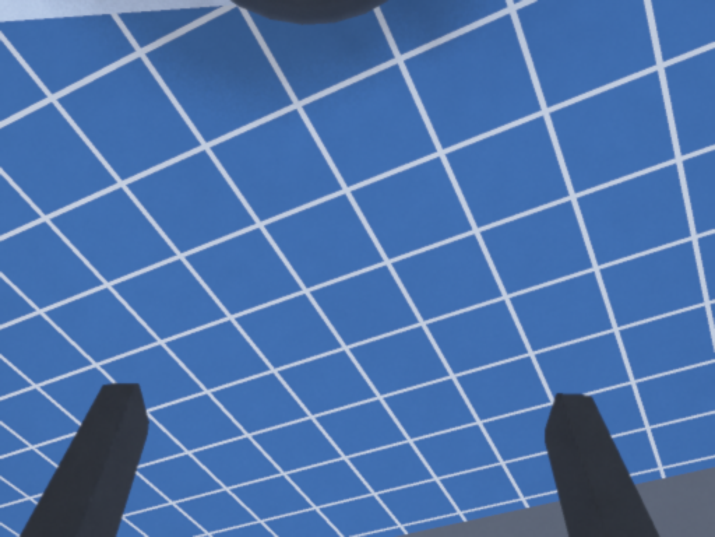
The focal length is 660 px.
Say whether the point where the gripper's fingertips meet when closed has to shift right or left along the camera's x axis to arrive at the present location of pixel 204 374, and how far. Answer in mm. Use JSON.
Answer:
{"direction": "left", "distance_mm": 65}

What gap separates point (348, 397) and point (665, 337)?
135 mm

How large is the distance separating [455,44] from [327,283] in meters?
0.101

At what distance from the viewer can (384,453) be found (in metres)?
0.320

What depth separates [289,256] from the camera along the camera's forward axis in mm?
244

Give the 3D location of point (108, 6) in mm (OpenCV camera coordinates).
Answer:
(-71, -75, 187)

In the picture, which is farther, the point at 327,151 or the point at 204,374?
the point at 204,374

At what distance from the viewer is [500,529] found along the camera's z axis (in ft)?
4.999

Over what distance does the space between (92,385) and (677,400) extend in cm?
26.0

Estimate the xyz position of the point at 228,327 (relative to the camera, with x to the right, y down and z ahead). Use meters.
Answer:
(-0.053, 0.024, 0.269)

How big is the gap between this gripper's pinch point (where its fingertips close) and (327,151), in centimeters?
13.1

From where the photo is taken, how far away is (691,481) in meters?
1.383

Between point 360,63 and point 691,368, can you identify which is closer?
point 360,63

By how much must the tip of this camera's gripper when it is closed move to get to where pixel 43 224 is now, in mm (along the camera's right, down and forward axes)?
(-112, -37, 138)

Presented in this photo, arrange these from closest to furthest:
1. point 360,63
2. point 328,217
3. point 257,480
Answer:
point 360,63, point 328,217, point 257,480

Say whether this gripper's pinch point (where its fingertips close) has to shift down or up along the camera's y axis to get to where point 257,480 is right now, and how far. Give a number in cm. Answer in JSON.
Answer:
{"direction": "down", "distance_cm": 8.8}

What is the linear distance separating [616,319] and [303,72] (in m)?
0.155

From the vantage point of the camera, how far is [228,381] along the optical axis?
290 mm

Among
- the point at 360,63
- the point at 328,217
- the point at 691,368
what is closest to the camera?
the point at 360,63

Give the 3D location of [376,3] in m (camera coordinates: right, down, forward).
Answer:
(0.004, -0.055, 0.137)

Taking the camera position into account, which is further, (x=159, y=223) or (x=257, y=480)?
(x=257, y=480)

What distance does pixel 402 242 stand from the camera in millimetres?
239

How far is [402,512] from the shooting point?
1.160 ft

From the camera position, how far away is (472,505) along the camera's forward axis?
34.7 centimetres

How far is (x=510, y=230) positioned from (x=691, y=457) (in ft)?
0.558

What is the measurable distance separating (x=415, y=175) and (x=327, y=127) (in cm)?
3.4

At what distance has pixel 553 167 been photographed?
0.217 meters
